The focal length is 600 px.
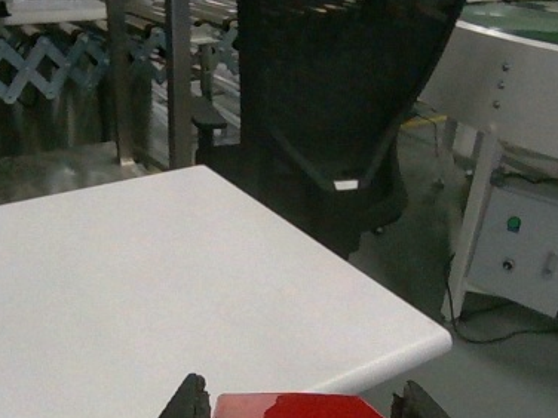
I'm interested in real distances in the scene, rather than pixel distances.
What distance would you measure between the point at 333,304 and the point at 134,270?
21.8 cm

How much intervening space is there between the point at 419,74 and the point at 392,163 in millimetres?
237

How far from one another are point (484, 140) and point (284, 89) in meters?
0.637

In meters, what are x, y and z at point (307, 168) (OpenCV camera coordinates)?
(0.062, -0.089, 1.377)

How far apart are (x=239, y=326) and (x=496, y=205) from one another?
1282 millimetres

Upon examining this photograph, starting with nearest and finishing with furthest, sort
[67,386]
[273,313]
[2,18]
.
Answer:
[67,386] → [273,313] → [2,18]

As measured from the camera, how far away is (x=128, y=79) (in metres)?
1.557

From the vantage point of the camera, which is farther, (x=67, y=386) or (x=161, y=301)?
(x=161, y=301)

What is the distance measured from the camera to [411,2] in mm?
1268

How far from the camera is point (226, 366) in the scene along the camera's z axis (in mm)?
503

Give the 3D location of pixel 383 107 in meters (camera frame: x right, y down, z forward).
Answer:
(0.235, -0.229, 1.413)

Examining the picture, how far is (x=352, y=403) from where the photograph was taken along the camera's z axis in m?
0.105

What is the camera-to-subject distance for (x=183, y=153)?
128.6cm

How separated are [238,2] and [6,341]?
855 mm

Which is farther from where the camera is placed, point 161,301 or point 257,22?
point 257,22

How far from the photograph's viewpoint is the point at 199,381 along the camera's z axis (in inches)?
3.89

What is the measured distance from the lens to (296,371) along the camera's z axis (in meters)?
0.503

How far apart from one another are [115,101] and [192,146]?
388 millimetres

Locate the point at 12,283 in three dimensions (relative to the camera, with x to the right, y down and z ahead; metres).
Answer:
(-0.279, 0.078, 0.601)

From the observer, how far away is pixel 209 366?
0.502m

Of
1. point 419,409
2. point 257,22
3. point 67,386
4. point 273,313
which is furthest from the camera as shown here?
point 257,22

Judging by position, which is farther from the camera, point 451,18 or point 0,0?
point 0,0

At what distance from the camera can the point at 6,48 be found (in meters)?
1.612
